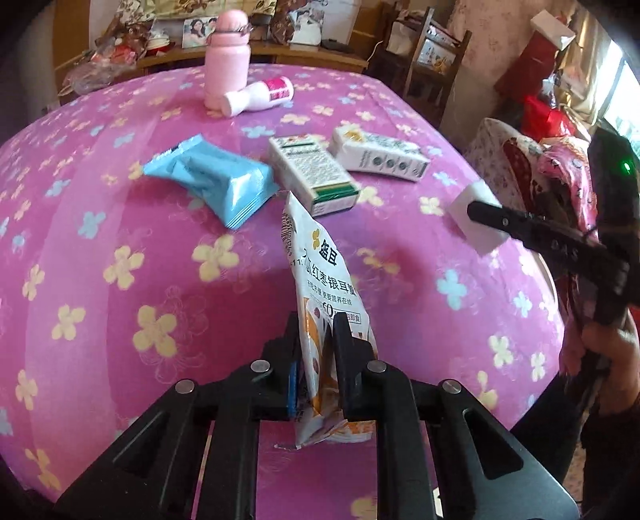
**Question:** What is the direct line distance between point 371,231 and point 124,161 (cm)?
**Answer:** approx. 30.3cm

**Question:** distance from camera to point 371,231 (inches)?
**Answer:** approx. 8.8in

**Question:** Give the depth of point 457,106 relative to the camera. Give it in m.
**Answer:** approx. 1.228m

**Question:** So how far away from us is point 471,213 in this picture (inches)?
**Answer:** approx. 6.7in

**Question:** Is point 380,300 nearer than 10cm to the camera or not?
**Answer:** no

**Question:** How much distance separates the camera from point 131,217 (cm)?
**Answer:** approx. 17.8cm

